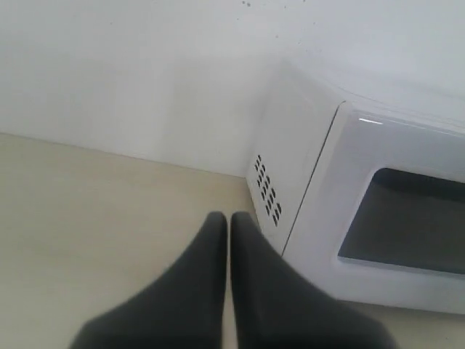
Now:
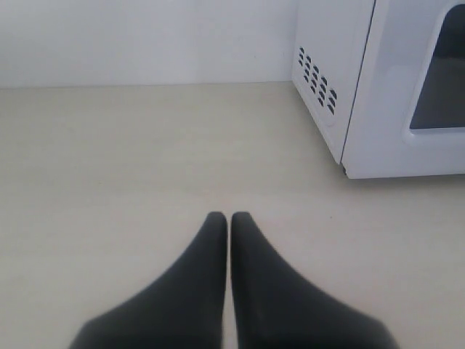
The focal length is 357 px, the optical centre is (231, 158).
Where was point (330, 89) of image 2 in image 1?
[277, 202]
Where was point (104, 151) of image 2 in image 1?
[51, 216]
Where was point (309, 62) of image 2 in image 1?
[263, 170]
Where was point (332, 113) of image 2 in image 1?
[275, 224]
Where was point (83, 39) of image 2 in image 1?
[60, 101]
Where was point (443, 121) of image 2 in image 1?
[365, 255]
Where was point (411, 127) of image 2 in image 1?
[339, 255]
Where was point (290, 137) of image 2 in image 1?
hidden
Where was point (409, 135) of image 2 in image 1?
[336, 262]
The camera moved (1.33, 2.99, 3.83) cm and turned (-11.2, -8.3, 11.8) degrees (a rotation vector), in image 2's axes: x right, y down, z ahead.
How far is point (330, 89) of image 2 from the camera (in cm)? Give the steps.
Same point in image 1: (277, 202)
Lens distortion: small
Without the rotation = (277, 202) rotated by (11.2, 8.3, -11.8) degrees = (332, 117)
Shift in y = 117 - 89 = 28 px
Pixels from centre = 117 - 158 = -41 px
Depth = (focal length * move down - pixels from centre * move ahead) / shift = (357 * 2.99 - (-41) * 3.83) / 28 = (1067.43 - (-157.03)) / 28 = 1224.46 / 28 = 43.7 cm
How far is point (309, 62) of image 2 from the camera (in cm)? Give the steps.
Same point in image 1: (263, 170)
Lens distortion: small
Without the rotation = (263, 170) rotated by (11.2, 8.3, -11.8) degrees = (311, 87)
Shift in y = 87 - 62 = 25 px
Pixels from centre = 87 - 158 = -71 px
Depth = (focal length * move down - pixels from centre * move ahead) / shift = (357 * 2.99 - (-71) * 3.83) / 25 = (1067.43 - (-271.93)) / 25 = 1339.36 / 25 = 53.6 cm
